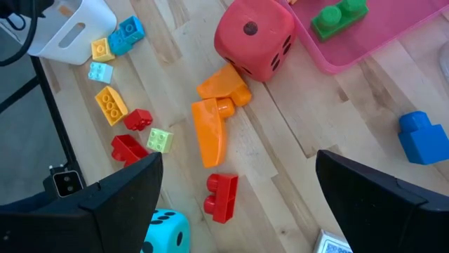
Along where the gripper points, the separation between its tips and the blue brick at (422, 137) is 13.7 cm.
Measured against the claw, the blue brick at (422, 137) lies right.
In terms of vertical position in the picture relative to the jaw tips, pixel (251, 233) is further down.
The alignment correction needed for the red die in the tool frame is 2.4 cm right and 6.3 cm up.
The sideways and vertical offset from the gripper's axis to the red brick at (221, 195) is 1.5 cm left and 14.3 cm down.
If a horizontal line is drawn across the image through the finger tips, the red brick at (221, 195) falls below it.
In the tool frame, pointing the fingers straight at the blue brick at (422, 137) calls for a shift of 21.2 cm right and 4.5 cm down.
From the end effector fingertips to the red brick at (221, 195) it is 21.8 cm.
